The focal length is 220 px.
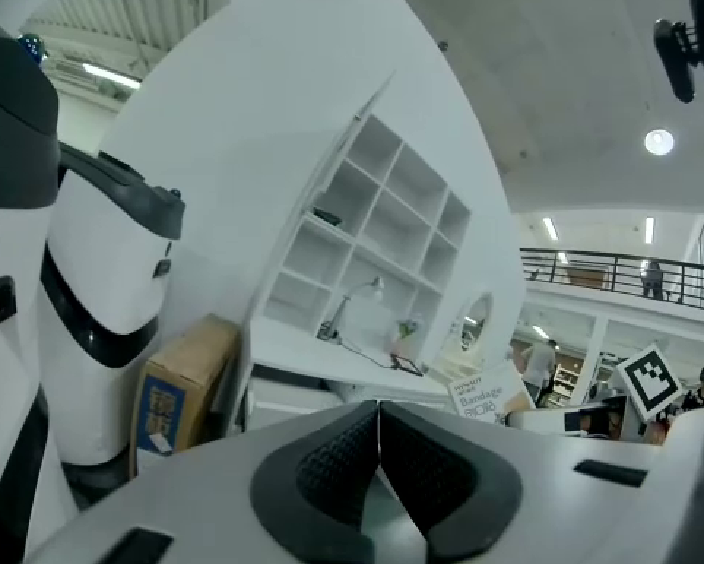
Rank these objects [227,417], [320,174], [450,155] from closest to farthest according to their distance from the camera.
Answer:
[227,417]
[320,174]
[450,155]

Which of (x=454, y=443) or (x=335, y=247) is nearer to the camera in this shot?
(x=454, y=443)

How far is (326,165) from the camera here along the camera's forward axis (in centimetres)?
86.9

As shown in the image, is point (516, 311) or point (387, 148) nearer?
point (387, 148)

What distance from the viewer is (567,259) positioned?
11.032 feet

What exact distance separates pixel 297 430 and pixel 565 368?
662.5cm

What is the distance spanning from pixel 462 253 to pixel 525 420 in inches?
69.69

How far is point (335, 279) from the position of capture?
104.1 cm

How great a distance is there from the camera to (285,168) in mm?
1092

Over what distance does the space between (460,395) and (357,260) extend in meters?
1.13

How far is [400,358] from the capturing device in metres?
1.28

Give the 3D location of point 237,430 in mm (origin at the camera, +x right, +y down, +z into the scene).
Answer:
(-350, 434, 549)

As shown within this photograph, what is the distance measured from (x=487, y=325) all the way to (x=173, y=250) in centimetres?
255.5

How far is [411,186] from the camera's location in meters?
1.37

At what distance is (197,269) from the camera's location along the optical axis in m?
0.97

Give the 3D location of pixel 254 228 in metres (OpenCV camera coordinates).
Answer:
(-0.489, -0.268, 1.066)

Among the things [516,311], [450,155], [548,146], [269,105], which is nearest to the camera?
[269,105]

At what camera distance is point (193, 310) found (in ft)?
3.19

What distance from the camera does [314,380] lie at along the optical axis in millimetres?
842

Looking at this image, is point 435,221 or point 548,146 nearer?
point 435,221

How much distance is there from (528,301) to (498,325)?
8.476ft

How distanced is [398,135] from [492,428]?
132.3 cm

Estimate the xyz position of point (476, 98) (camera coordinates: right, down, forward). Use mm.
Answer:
(1865, -2916, 2567)
